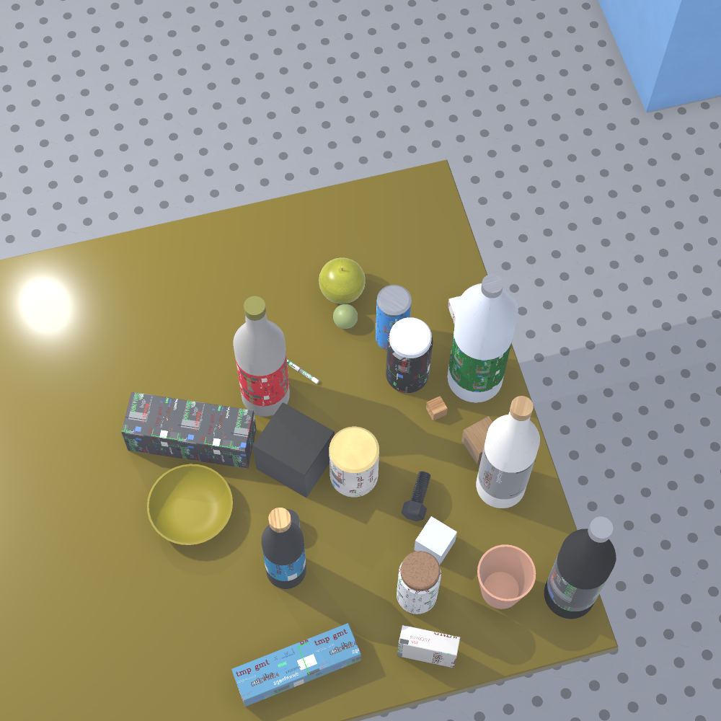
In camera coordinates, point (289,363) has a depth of 2.3 m.
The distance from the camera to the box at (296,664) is 2.1 m.
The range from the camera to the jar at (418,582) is 2.0 m.
